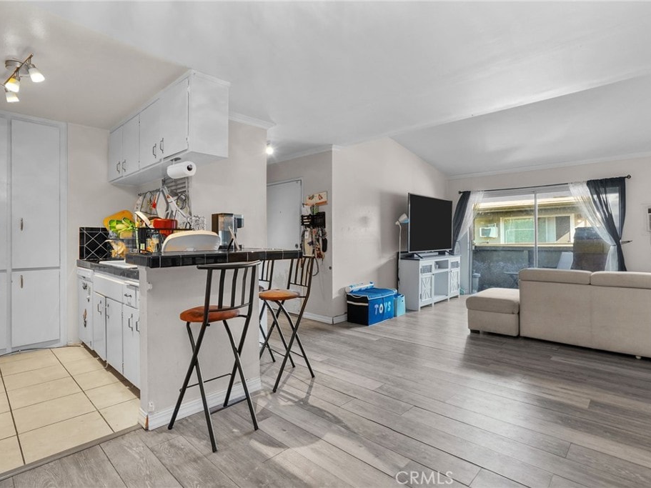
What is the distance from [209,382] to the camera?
239cm

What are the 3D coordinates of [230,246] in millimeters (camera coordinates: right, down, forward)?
(-771, 18, 2826)

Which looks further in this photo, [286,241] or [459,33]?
[286,241]

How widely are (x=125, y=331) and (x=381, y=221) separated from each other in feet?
12.9

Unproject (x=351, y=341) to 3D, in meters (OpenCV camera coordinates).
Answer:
(0.29, 1.10, 3.96)

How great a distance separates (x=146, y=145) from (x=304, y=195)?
2.34 metres

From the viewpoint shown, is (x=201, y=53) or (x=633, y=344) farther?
(x=633, y=344)

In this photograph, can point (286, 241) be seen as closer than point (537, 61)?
No

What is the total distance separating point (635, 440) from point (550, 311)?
1922 mm

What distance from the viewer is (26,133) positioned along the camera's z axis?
3495mm

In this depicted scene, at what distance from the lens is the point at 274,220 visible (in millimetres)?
5521

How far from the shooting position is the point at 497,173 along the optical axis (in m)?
6.63

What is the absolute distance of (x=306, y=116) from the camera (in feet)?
11.7

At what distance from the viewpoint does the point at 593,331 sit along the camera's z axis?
3526 mm

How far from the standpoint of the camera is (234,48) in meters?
2.30

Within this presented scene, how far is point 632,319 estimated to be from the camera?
10.9 ft

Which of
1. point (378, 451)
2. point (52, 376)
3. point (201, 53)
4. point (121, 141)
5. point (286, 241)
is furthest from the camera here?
point (286, 241)

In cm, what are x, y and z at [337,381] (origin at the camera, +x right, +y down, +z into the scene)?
(10, 112, 284)

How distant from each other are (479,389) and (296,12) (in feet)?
9.38

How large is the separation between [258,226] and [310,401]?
1829 millimetres

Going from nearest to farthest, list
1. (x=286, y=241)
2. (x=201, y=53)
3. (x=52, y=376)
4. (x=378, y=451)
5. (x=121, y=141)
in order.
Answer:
(x=378, y=451), (x=201, y=53), (x=52, y=376), (x=121, y=141), (x=286, y=241)

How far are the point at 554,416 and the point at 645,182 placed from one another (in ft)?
16.5

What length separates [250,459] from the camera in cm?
184
